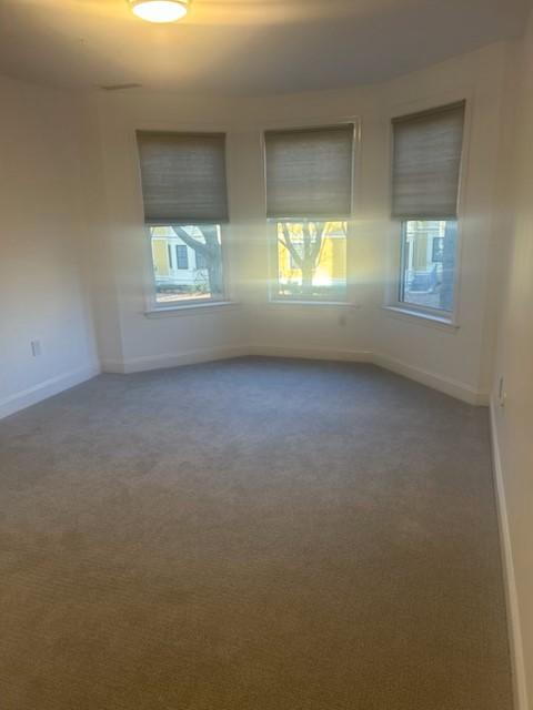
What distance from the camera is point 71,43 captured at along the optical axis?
3.27 metres

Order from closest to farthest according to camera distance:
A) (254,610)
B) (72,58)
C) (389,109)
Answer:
(254,610)
(72,58)
(389,109)

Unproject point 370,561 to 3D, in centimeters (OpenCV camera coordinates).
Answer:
(46, 91, 226)

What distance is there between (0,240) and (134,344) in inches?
61.4

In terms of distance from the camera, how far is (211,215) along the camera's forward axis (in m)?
5.05

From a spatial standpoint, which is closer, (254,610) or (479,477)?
(254,610)

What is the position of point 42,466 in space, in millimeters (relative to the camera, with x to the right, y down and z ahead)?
(-1401, 699, 3207)

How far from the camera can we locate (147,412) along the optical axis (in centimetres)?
404

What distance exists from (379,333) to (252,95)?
8.28ft

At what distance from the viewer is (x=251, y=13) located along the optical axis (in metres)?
2.86

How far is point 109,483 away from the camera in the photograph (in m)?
2.98

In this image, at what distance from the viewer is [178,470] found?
122 inches

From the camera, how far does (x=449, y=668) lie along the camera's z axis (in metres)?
1.73

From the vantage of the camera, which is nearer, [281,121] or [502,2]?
[502,2]

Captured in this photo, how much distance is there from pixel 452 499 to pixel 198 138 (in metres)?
3.90

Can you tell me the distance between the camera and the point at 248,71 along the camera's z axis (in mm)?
3936

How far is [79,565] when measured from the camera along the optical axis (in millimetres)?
2283

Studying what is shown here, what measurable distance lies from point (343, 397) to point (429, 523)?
179 centimetres

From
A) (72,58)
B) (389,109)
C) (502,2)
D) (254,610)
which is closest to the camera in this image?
(254,610)

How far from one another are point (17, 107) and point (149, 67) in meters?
1.13

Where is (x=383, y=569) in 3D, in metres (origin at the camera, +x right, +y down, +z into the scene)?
(0.50, 0.92, 2.21)

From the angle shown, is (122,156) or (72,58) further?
(122,156)

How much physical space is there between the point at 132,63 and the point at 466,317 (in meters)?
3.14
